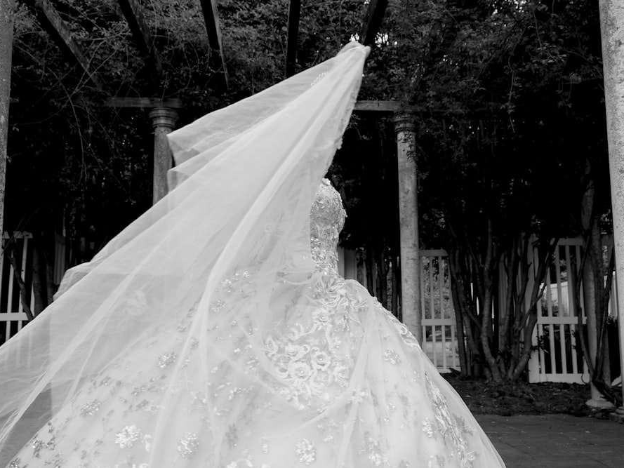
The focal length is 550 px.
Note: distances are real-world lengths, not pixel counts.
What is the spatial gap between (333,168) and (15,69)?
3961 mm

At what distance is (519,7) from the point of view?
4.24 metres

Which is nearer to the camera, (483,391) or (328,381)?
(328,381)

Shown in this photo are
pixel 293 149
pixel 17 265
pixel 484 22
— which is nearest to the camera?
pixel 293 149

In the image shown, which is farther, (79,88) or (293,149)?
(79,88)

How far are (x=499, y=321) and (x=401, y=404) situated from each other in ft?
19.5

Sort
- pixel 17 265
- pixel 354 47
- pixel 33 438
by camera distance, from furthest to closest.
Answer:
pixel 17 265, pixel 354 47, pixel 33 438

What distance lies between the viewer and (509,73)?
458 centimetres

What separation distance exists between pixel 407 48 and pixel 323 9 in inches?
57.0

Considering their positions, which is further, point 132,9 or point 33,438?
point 132,9

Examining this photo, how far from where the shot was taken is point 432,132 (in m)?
5.30

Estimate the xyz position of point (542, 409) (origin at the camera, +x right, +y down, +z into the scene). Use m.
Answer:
(2.35, 1.79, 5.67)

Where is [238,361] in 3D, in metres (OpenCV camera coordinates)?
(-0.23, 0.40, 1.70)

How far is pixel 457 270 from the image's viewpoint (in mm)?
7299

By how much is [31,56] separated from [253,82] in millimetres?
1960

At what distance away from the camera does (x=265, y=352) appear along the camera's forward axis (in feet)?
5.81

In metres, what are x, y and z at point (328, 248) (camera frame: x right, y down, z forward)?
(0.07, 0.06, 2.36)

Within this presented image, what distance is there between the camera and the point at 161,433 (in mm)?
1490

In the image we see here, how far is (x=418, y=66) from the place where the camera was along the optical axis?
491 cm

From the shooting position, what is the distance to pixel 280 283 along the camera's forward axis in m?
1.98

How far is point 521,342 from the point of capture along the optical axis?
24.0 feet

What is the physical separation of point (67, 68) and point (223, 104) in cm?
143

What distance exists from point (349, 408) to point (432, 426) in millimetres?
279
